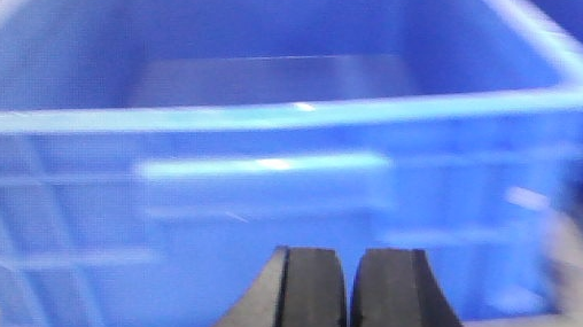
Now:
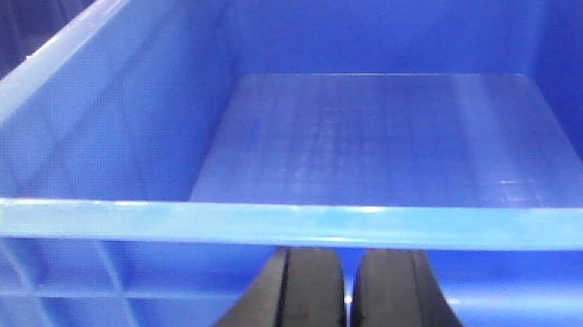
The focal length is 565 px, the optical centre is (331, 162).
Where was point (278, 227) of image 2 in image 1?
[150, 121]
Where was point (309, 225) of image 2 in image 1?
[172, 119]
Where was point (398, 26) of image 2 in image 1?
[283, 15]
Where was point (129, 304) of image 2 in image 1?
[46, 190]
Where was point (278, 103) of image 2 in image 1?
[179, 84]
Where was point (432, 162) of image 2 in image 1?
hidden
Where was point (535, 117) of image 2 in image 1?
[397, 87]
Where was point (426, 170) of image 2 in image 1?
hidden
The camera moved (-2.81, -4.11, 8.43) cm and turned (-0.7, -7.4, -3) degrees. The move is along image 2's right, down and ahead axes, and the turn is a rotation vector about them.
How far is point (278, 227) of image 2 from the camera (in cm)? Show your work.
Same point in image 1: (150, 121)
Lens distortion: small
Corrected for the turn = (150, 121) rotated by (0.7, 7.4, 3) degrees = (230, 108)
Parallax in y = 108 − 227 = -119 px
Pixels from centre = 108 − 162 = -54 px
Depth = (focal length × move down − pixels from centre × move ahead) / parallax = (565 × (-4.11) − (-54) × 8.43) / (-119) = (-2322.15 − (-455.22)) / (-119) = -1866.93 / (-119) = 15.7 cm
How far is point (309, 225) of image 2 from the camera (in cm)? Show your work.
Same point in image 1: (172, 119)
Lens distortion: small
Corrected for the turn = (172, 119) rotated by (0.7, 7.4, 3) degrees = (251, 107)
Parallax in y = 107 − 225 = -118 px
Pixels from centre = 107 − 162 = -55 px
Depth = (focal length × move down − pixels from centre × move ahead) / parallax = (565 × (-4.11) − (-55) × 8.43) / (-118) = (-2322.15 − (-463.65)) / (-118) = -1858.5 / (-118) = 15.8 cm
